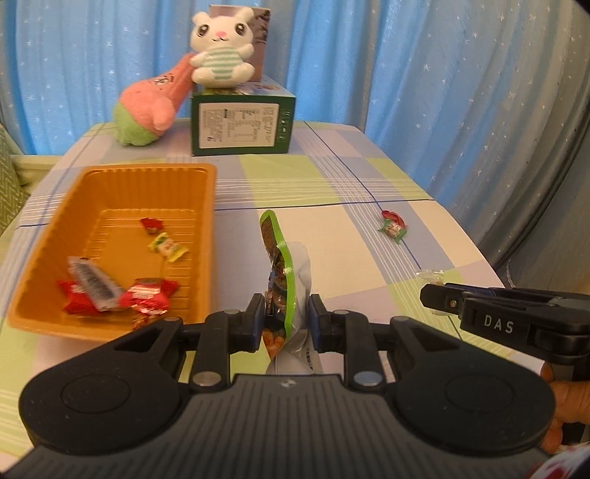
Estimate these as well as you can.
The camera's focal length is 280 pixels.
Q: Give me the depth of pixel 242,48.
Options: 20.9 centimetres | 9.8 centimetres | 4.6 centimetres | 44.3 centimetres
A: 44.3 centimetres
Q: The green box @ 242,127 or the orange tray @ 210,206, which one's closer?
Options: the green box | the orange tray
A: the orange tray
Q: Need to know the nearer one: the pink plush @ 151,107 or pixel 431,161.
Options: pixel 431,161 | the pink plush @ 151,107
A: the pink plush @ 151,107
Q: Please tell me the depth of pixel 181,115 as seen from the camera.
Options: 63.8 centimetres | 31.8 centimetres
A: 63.8 centimetres
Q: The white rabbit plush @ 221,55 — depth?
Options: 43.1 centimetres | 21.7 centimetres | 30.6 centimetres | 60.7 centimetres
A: 43.1 centimetres
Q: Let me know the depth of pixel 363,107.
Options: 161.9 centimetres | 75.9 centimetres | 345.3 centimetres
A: 75.9 centimetres
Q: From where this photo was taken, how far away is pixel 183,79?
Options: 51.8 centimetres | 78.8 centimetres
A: 51.8 centimetres
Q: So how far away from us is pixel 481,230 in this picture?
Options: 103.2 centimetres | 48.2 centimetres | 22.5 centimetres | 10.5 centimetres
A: 103.2 centimetres
